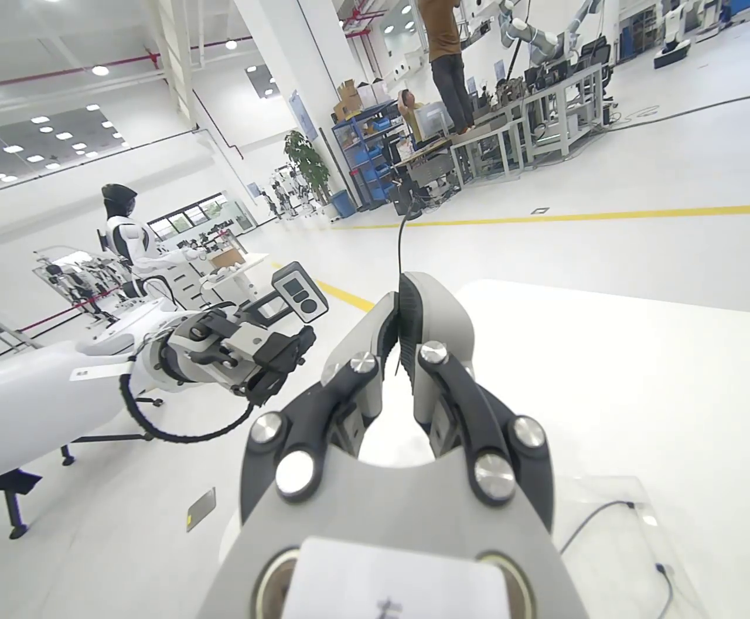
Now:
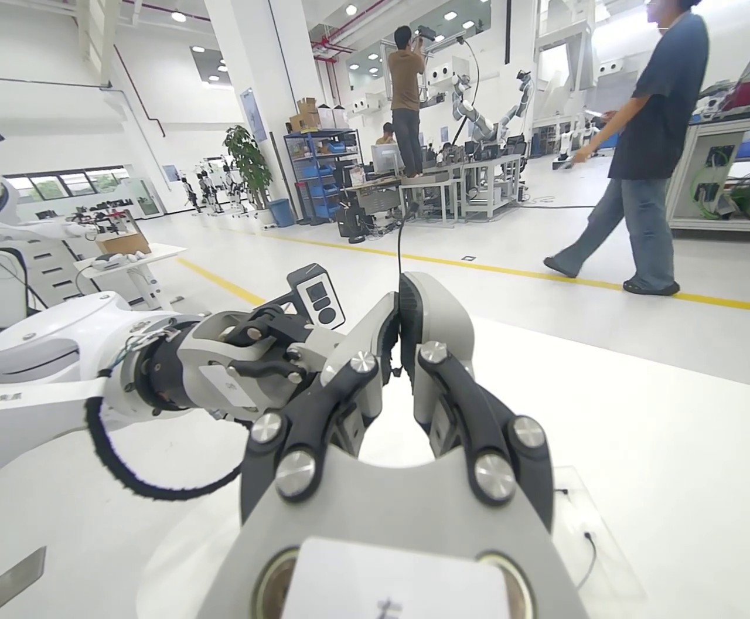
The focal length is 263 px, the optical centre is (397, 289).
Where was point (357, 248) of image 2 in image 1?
[415, 224]
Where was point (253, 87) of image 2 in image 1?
[297, 88]
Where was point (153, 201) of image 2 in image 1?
[246, 217]
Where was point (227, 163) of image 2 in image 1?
[293, 169]
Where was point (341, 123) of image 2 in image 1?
[382, 97]
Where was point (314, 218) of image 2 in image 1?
[372, 202]
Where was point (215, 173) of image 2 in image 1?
[285, 180]
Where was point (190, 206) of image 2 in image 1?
[272, 215]
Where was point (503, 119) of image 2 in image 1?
[571, 24]
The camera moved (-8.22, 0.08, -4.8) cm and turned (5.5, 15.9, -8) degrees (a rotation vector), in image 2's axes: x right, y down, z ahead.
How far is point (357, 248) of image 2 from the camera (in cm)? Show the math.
Same point in image 1: (415, 224)
Lens distortion: small
Without the rotation = (415, 224) rotated by (-5.5, -15.9, 8) degrees = (349, 248)
Shift in x = 349 - 357 = -8 px, too small to triangulate
Depth ≈ 352.2 cm
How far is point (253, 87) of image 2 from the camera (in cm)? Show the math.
Same point in image 1: (297, 88)
Lens distortion: small
Without the rotation = (297, 88) rotated by (-5.5, -15.9, 8) degrees = (245, 84)
Shift in x = 245 - 253 = -8 px, too small to triangulate
Depth ≈ 401.1 cm
